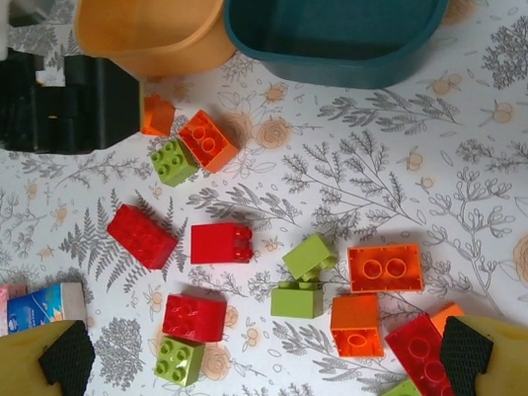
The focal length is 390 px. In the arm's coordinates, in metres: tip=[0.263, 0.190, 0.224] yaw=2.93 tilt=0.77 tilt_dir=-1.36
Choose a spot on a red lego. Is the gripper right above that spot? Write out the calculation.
Red lego: pixel (133, 229)
Spot straight below the gripper: (367, 303)
Offset right in the picture ≈ -0.203 m
Offset up in the picture ≈ 0.065 m
Picture right, in the arm's axes = (cos(yaw), sin(yaw)) = (cos(2.93), sin(2.93)) = (-0.978, 0.210)
Picture up, in the arm's axes = (-sin(yaw), cos(yaw)) = (-0.210, -0.978)
Move = offset right * picture right + offset up * picture up = -0.203 * (-0.978, 0.210) + 0.065 * (-0.210, -0.978) = (0.185, -0.106) m
New position = tip + move = (0.263, 0.190) + (0.185, -0.106) = (0.448, 0.084) m
Distance to move = sqrt(0.185^2 + (-0.106)^2) = 0.213 m
Lined up (within 0.02 m)? 0.213 >= 0.02, so no
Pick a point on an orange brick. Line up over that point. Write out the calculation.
Orange brick: pixel (354, 330)
Spot straight below the gripper: (367, 303)
Offset right in the picture ≈ -0.010 m
Offset up in the picture ≈ -0.017 m
Picture right, in the arm's axes = (cos(yaw), sin(yaw)) = (cos(2.93), sin(2.93)) = (-0.978, 0.210)
Picture up, in the arm's axes = (-sin(yaw), cos(yaw)) = (-0.210, -0.978)
Move = offset right * picture right + offset up * picture up = -0.010 * (-0.978, 0.210) + (-0.017) * (-0.210, -0.978) = (0.013, 0.015) m
New position = tip + move = (0.263, 0.190) + (0.013, 0.015) = (0.276, 0.205) m
Distance to move = sqrt(0.013^2 + 0.015^2) = 0.01985 m
Lined up to begin with (within 0.02 m)? 0.01985 < 0.02, so yes
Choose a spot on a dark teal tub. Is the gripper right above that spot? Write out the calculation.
Dark teal tub: pixel (331, 19)
Spot straight below the gripper: (367, 303)
Offset right in the picture ≈ -0.014 m
Offset up in the picture ≈ 0.239 m
Picture right, in the arm's axes = (cos(yaw), sin(yaw)) = (cos(2.93), sin(2.93)) = (-0.978, 0.210)
Picture up, in the arm's axes = (-sin(yaw), cos(yaw)) = (-0.210, -0.978)
Move = offset right * picture right + offset up * picture up = -0.014 * (-0.978, 0.210) + 0.239 * (-0.210, -0.978) = (-0.036, -0.237) m
New position = tip + move = (0.263, 0.190) + (-0.036, -0.237) = (0.227, -0.047) m
Distance to move = sqrt((-0.036)^2 + (-0.237)^2) = 0.240 m
Lined up (within 0.02 m)? 0.240 >= 0.02, so no
